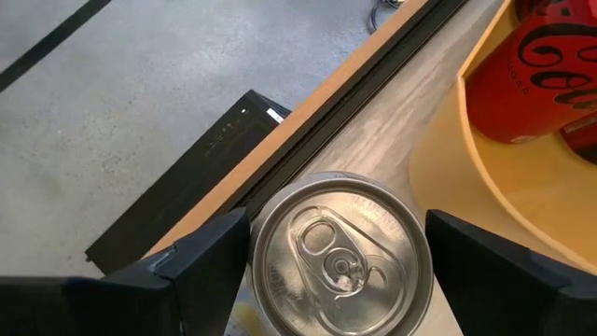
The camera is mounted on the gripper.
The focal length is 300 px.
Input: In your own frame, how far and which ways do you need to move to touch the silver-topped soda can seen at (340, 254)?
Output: right: 0.2 cm, down: 0.2 cm, back: 1.6 cm
